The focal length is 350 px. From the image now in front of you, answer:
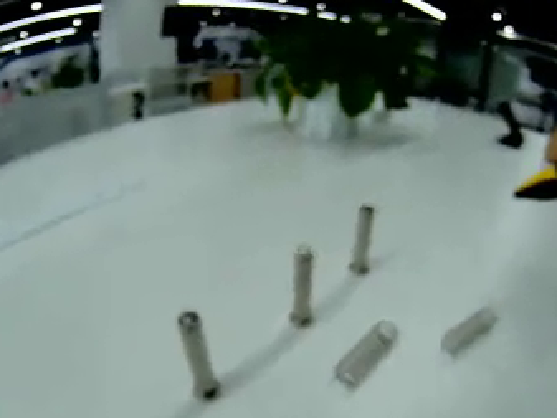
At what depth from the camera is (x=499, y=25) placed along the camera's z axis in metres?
4.046

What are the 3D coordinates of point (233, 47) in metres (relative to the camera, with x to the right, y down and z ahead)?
(-0.779, -2.668, 5.309)

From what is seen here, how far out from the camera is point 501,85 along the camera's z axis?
4230 millimetres

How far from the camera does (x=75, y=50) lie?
426.2 cm

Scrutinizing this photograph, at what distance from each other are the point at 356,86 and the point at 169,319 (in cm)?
53.1

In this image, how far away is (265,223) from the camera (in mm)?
371

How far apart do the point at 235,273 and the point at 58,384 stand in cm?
16.8

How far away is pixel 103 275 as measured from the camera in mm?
290

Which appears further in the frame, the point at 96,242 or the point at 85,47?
the point at 85,47

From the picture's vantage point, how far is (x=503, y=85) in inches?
165.32

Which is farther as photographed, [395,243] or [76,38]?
[76,38]

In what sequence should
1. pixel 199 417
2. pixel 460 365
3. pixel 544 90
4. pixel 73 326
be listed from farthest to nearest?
pixel 544 90 > pixel 73 326 > pixel 460 365 > pixel 199 417

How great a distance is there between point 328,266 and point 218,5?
19.501ft

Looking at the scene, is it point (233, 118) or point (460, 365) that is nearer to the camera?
point (460, 365)

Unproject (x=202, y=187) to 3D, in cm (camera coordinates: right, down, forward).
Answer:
(-10.4, -3.1, 47.4)

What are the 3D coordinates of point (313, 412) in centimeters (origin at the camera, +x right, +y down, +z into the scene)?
(1.7, 10.9, 16.7)

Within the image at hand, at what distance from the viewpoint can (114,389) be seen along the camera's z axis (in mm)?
179

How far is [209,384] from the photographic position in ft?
0.564

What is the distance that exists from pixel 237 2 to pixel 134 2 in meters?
1.753

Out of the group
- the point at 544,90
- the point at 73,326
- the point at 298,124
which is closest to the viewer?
the point at 73,326

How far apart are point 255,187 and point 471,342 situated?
332 millimetres

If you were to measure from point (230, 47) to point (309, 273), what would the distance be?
580.8 centimetres

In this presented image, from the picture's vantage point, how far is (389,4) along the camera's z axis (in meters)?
4.946
